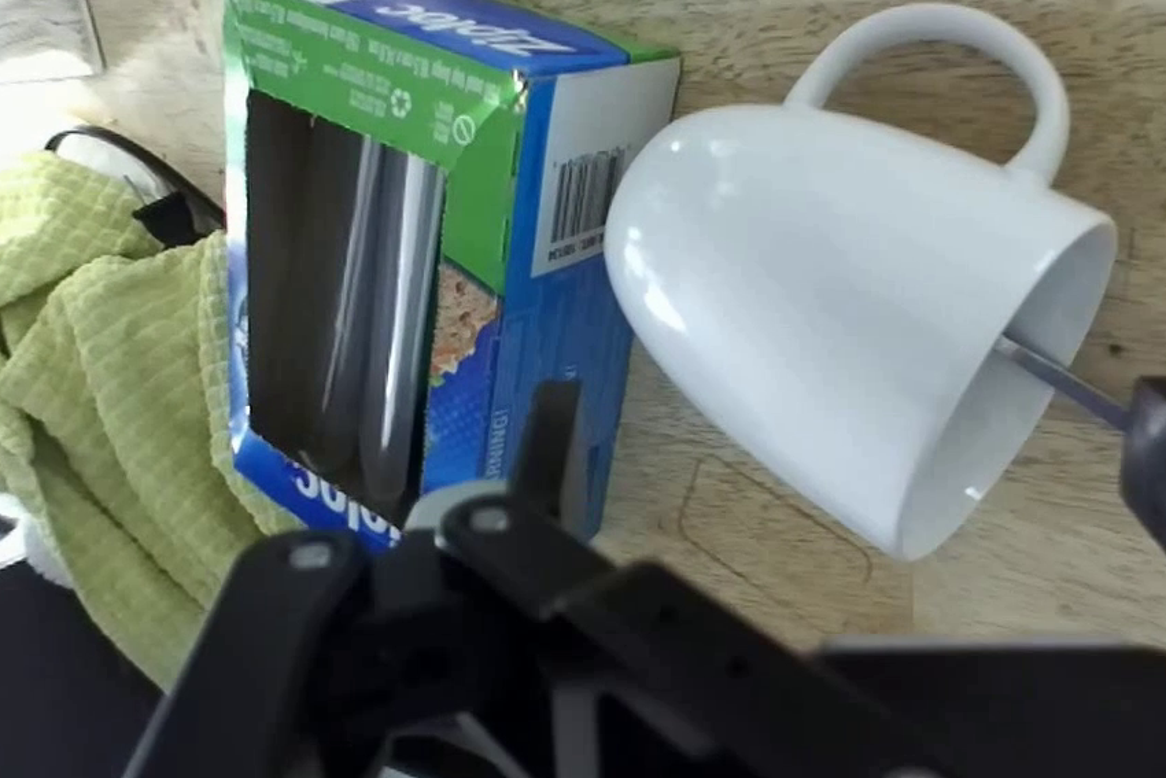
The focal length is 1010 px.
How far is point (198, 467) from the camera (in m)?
0.469
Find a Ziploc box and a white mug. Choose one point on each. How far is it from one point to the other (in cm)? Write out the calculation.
Ziploc box: pixel (401, 72), depth ≈ 28.6 cm
White mug: pixel (833, 254), depth ≈ 22.6 cm
Difference across the image ≈ 12.5 cm
Depth difference = 28.6 - 22.6 = 6.0 cm
Total distance = √(difference across the image² + depth difference²) = √(12.5² + 6.0²) = 13.9 cm
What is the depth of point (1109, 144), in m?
0.260
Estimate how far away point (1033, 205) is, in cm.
21.9
